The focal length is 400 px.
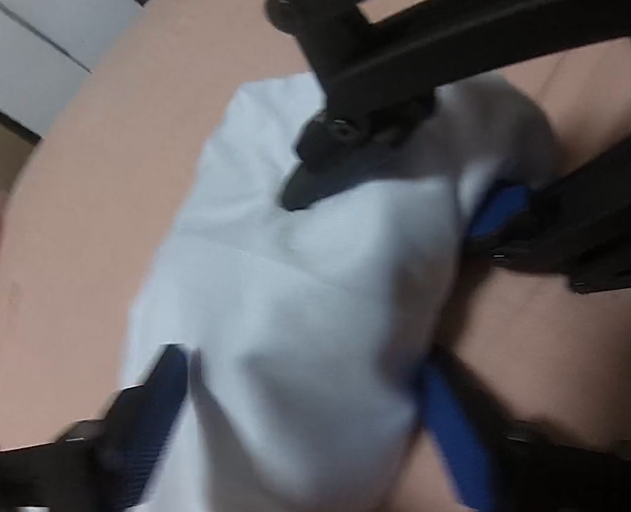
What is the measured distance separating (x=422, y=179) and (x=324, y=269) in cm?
3.8

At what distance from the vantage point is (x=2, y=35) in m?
1.153

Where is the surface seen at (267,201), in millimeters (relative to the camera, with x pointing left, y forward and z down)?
(18, 146, -20)

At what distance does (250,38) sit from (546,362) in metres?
0.357

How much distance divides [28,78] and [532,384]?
78.99 inches

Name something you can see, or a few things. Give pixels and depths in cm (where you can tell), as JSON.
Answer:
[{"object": "pink bedsheet", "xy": [123, 163]}, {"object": "white garment", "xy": [300, 294], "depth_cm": 11.7}]

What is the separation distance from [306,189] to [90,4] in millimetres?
1922

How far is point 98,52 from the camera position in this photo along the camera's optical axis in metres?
1.477

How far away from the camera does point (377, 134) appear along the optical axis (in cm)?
9.7

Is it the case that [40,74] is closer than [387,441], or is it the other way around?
[387,441]

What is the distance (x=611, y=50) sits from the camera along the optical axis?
119mm

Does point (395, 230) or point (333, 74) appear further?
point (395, 230)

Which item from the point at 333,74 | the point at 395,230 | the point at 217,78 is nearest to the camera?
the point at 333,74

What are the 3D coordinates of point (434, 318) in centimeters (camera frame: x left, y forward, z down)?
(-3.8, 12.3, 2.0)

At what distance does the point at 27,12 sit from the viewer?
1174mm

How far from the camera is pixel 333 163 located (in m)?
0.111

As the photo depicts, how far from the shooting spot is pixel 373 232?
10.9 cm

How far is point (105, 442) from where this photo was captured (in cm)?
7.2
